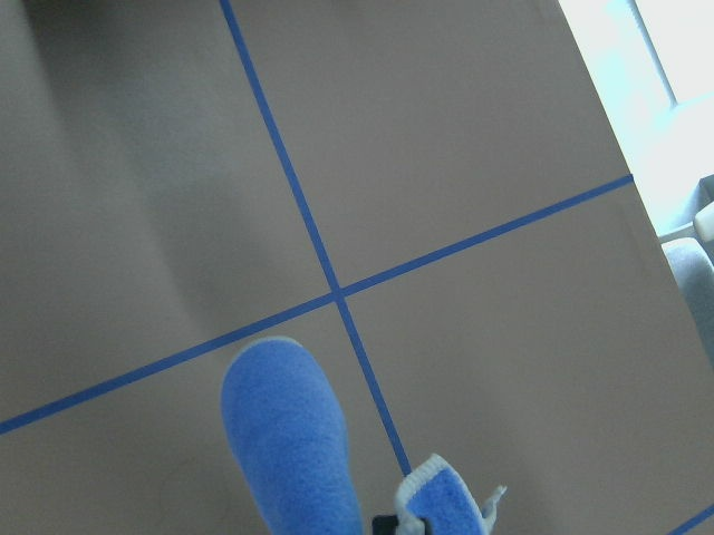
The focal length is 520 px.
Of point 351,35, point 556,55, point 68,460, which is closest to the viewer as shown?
point 68,460

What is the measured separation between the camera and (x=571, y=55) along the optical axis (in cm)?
63.1

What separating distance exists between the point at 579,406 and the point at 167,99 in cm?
55.1

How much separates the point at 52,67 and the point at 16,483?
38.8cm

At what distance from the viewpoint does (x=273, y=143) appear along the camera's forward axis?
53.9 cm

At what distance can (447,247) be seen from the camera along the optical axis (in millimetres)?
567

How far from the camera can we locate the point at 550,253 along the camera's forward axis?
0.59m

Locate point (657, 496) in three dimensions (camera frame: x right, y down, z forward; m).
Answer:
(0.342, 0.264, 0.587)

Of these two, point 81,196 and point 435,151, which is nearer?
point 81,196

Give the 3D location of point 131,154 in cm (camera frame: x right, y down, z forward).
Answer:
(-22.3, -11.0, 50.7)

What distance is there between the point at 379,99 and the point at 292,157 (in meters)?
0.12

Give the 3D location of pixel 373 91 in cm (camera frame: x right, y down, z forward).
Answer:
(1.6, -19.2, 57.0)

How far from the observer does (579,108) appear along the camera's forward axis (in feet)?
2.05

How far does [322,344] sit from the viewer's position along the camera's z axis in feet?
1.72

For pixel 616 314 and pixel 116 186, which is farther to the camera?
pixel 616 314

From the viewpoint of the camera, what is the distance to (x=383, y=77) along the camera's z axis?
1.886ft

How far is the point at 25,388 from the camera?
0.46 metres

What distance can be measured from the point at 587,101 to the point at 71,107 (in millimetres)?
574

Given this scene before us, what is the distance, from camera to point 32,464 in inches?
17.97

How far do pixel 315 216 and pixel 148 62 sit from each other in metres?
0.23

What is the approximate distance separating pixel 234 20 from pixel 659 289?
57.7cm

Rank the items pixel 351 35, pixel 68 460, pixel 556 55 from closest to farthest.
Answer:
pixel 68 460
pixel 351 35
pixel 556 55

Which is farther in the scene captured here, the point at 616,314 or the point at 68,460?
the point at 616,314
